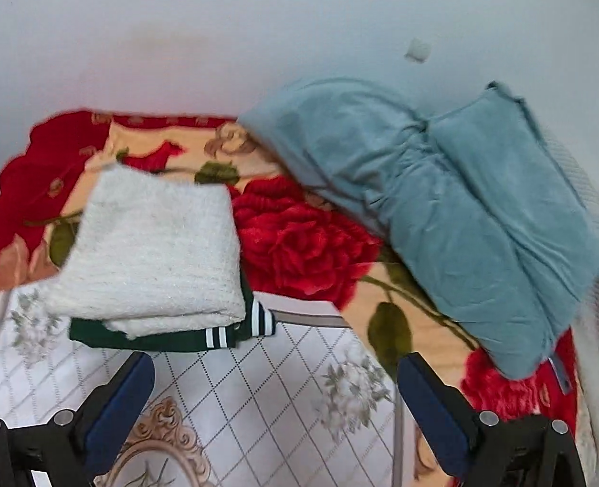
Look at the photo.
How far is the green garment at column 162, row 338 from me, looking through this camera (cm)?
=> Roughly 39.3 centimeters.
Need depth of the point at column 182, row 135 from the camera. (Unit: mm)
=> Roughly 818 millimeters.
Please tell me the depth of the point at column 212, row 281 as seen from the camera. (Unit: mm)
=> Roughly 389 millimeters.
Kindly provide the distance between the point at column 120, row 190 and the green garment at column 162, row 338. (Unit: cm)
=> Roughly 24.1 centimeters.
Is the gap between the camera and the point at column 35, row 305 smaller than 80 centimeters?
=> Yes.
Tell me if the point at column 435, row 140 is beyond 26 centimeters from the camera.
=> Yes.
